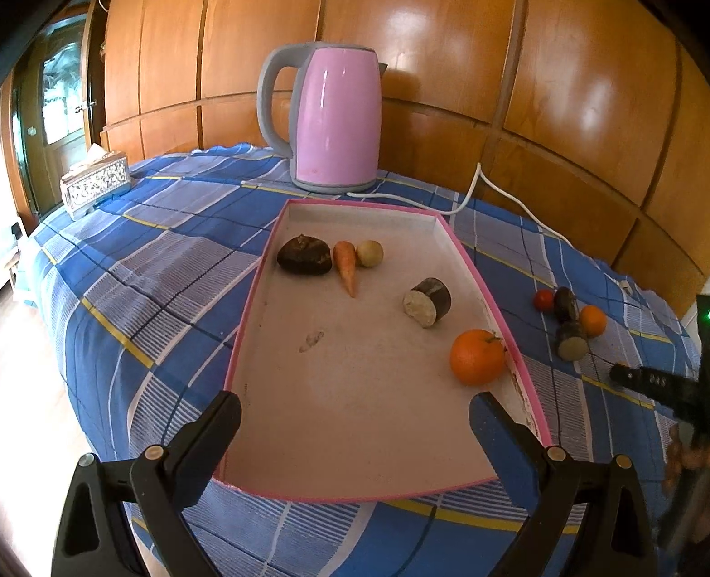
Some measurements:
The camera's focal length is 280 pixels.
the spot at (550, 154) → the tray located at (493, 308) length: 43.4 centimeters
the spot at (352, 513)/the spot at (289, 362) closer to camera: The spot at (352, 513)
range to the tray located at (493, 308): 20.8 centimeters
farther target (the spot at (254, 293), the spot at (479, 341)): The spot at (254, 293)
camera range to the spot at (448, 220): 40.2 centimeters
